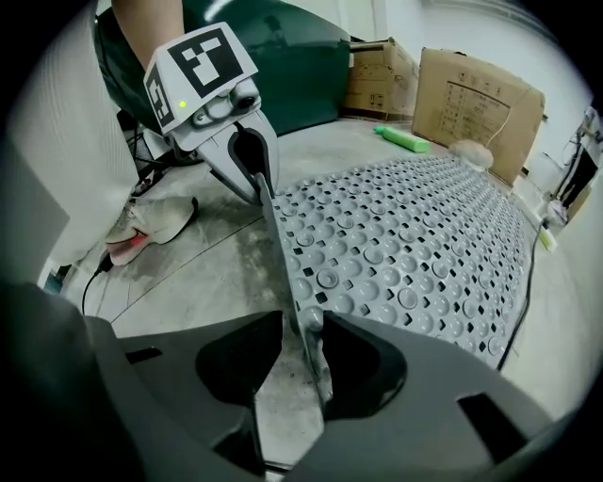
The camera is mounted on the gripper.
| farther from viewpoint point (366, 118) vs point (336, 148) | Point (366, 118). |
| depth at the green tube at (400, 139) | 35.5cm. |
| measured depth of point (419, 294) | 10.8cm. |
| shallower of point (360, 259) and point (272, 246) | Point (360, 259). |
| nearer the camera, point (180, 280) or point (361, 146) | Point (180, 280). |
